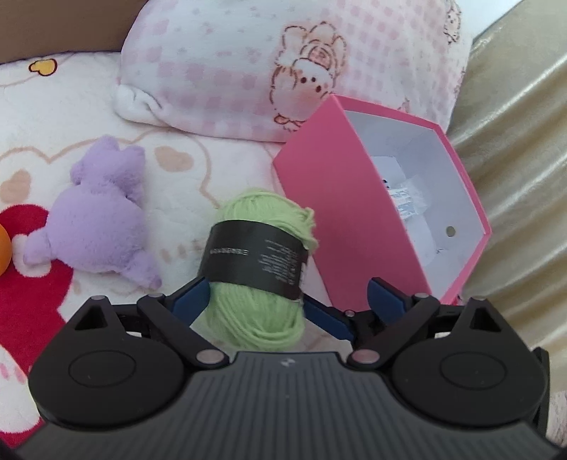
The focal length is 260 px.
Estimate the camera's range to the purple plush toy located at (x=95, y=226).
Maybe 136 mm.
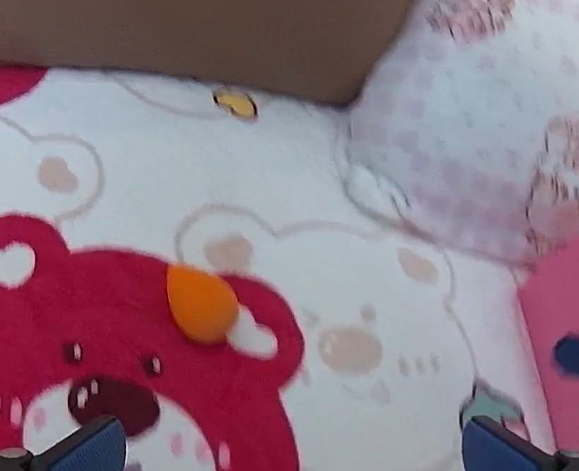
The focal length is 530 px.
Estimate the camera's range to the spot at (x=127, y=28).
Maybe 387 mm.
